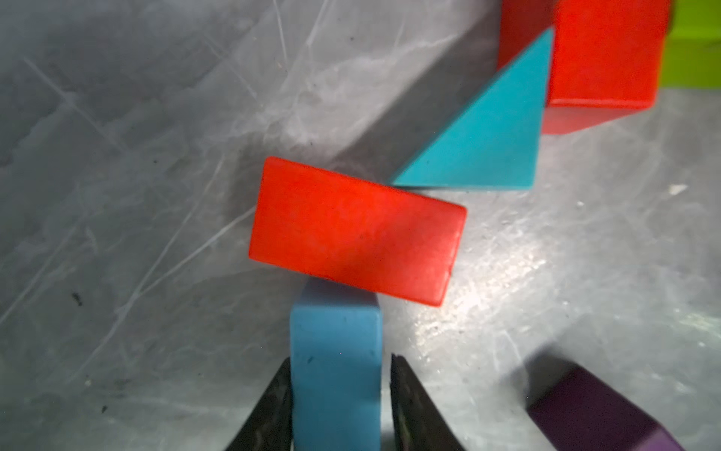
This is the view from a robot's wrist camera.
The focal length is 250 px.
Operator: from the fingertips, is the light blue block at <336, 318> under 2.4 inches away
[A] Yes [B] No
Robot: [A] Yes
